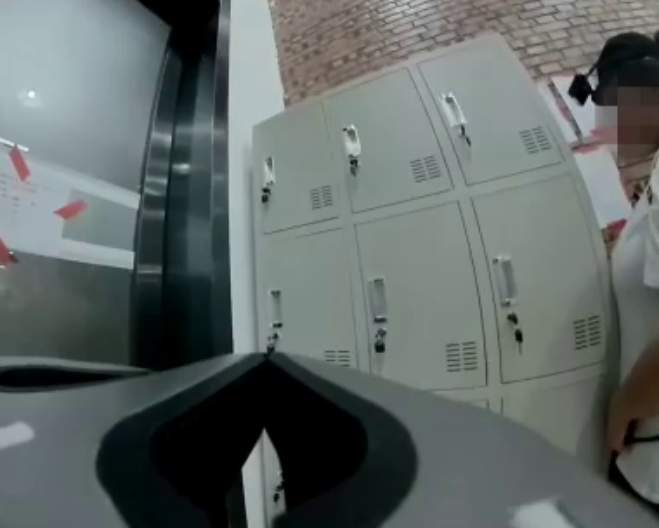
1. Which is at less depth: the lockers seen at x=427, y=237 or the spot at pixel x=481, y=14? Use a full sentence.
Of the lockers seen at x=427, y=237 and the spot at pixel x=481, y=14, the one in front from the camera's view is the lockers seen at x=427, y=237.
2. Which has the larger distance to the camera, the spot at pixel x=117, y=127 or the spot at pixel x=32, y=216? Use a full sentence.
Seen from the camera, of the spot at pixel x=117, y=127 and the spot at pixel x=32, y=216 the further one is the spot at pixel x=117, y=127.
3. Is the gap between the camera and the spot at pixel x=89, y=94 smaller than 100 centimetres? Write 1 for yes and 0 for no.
1
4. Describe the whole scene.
A bank of light grey metal lockers with handles, keys and vents stands against a brick-patterned wall, with a person in a white top at the right edge. On the left is a dark-framed glass panel with white paper and red tape on it. The grey and black gripper fills the bottom of the view.
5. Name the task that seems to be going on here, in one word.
Unclear
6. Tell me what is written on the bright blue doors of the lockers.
The locker doors are light grey rather than bright blue, and no writing is visible on them.
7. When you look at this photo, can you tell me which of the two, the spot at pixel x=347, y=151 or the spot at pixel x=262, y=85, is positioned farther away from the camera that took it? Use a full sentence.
Of the spot at pixel x=347, y=151 and the spot at pixel x=262, y=85, the more remote from the camera is the spot at pixel x=262, y=85.
